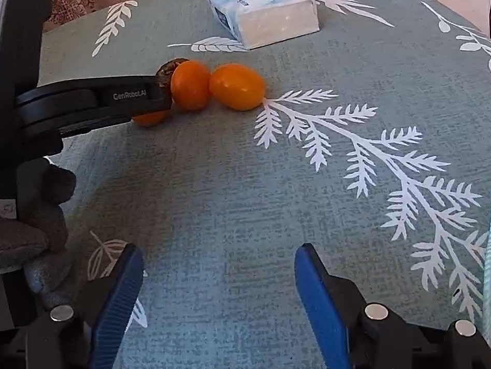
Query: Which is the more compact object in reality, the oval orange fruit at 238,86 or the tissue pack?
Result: The oval orange fruit
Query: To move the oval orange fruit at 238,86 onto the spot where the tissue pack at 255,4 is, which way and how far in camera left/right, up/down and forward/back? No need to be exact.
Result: 2 cm to the right, 11 cm up, 6 cm forward
